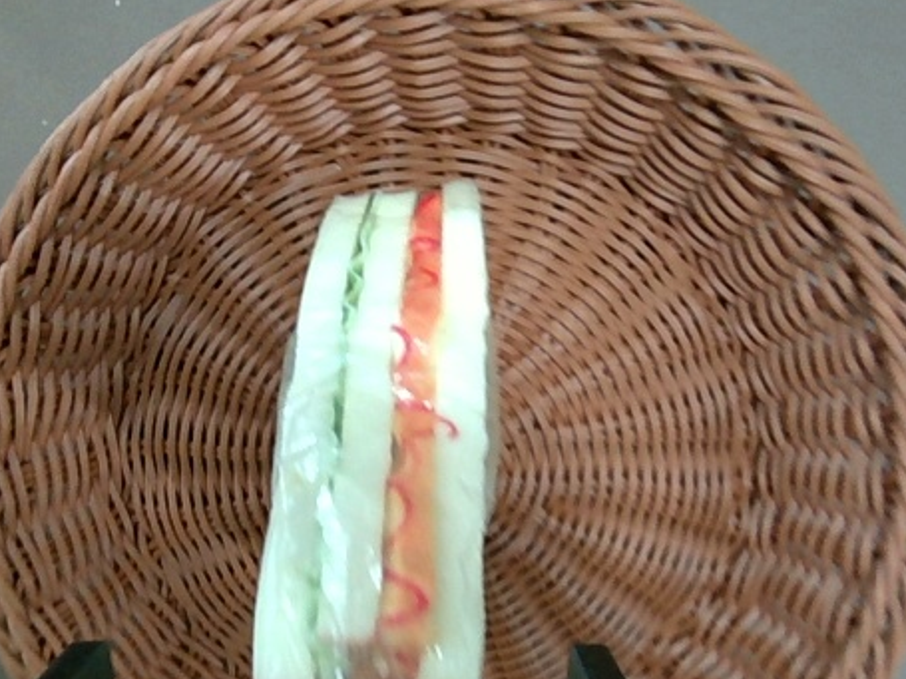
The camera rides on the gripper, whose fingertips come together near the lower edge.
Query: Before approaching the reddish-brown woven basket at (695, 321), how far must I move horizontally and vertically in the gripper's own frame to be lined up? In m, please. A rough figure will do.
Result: 0.11 right / 0.06 up
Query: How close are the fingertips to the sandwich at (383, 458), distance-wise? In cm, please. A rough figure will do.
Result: 4
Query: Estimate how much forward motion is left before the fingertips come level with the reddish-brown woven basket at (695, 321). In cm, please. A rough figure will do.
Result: 10
